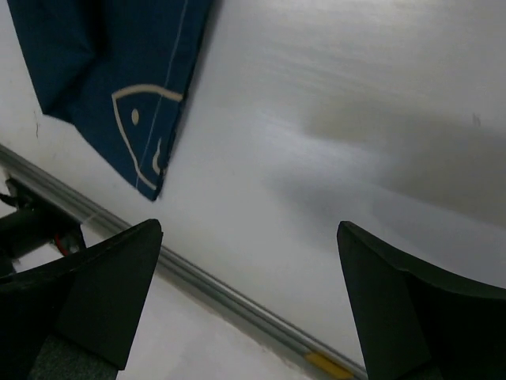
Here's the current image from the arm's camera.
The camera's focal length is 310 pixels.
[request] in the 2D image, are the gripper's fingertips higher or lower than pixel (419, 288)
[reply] higher
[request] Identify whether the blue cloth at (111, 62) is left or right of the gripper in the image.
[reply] left
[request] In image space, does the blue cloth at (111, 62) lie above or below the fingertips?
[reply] above
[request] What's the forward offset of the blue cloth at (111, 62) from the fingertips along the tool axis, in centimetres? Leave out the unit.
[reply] 13.7
